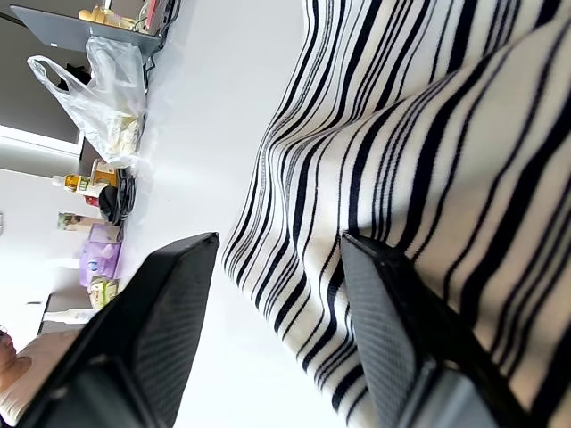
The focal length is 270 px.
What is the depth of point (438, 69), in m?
0.092
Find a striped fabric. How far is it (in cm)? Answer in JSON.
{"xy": [417, 135], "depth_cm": 8.5}
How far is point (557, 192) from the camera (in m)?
0.065
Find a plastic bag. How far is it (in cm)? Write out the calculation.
Position in the image: (105, 107)
Opposite edges: (72, 117), (141, 60)
Size in pixels = √((141 - 72)² + (117 - 60)²) = 89 px
True size ≈ 20.2 cm
Depth = focal length × true size / size in pixels = 270 × 20.2 / 89 = 61.3 cm
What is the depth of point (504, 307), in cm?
7.1
